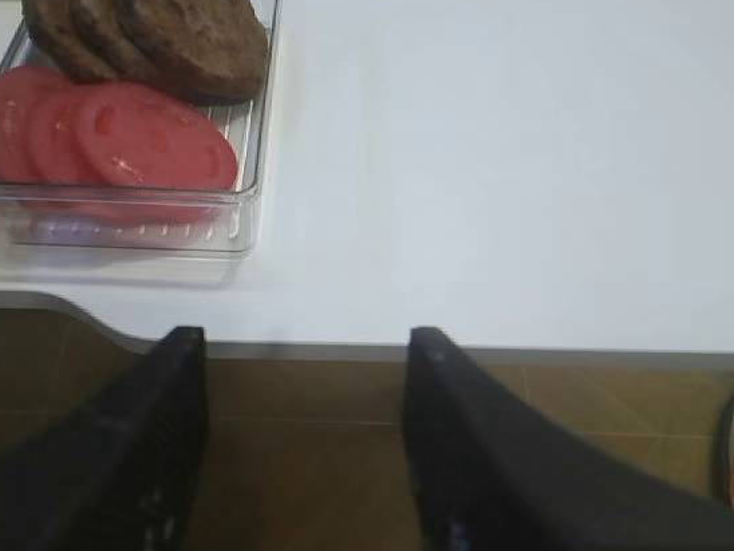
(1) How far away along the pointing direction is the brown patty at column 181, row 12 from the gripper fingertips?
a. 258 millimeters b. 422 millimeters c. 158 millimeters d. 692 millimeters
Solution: a
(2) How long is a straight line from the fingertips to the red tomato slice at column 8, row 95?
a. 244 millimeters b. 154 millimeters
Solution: a
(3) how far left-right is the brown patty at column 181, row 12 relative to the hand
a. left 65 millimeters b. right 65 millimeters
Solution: a
